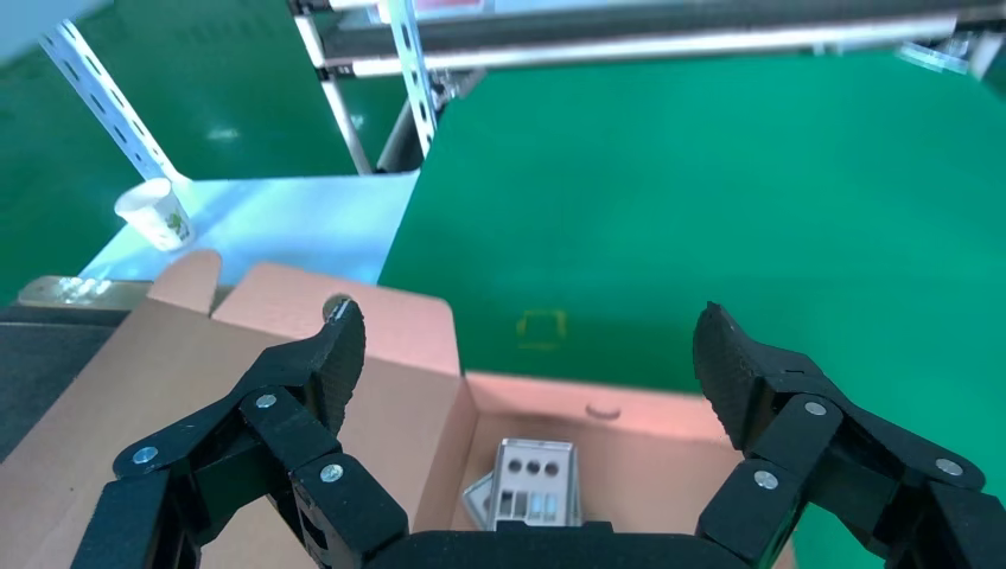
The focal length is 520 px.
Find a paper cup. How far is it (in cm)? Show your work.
Location: (148, 206)
Endpoints: (137, 187), (169, 249)
Apparent span = √((169 - 137)² + (249 - 187)²) = 70 px
True span ≈ 9.3 cm
Distance = focal length · true span / apparent span = 520 · 9.3 / 70 = 69.1 cm
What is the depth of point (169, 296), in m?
0.360
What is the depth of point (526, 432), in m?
0.338
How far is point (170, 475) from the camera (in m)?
0.087
